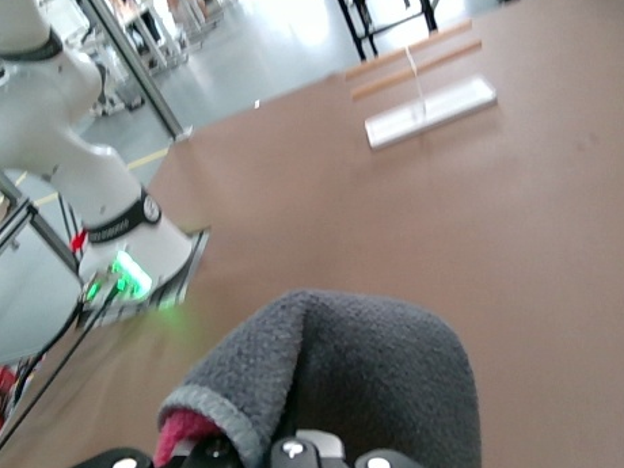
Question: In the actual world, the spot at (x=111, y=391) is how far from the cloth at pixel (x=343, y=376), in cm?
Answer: My estimate is 67.2 centimetres.

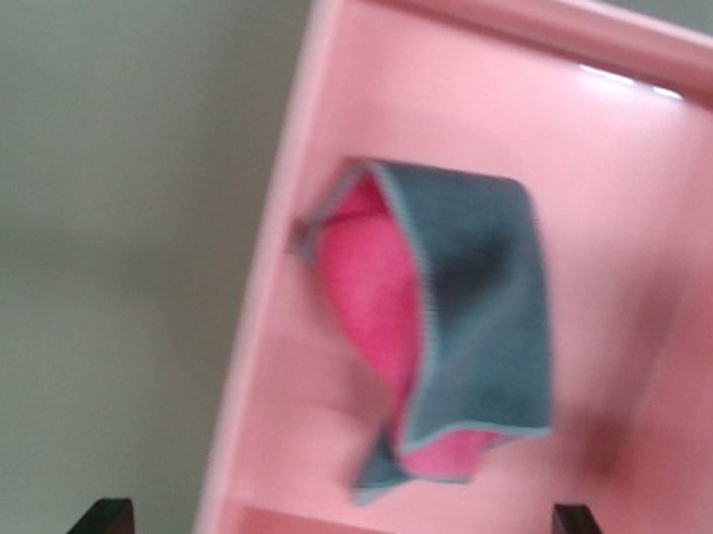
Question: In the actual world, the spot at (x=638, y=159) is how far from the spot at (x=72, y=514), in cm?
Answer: My estimate is 38.4 centimetres.

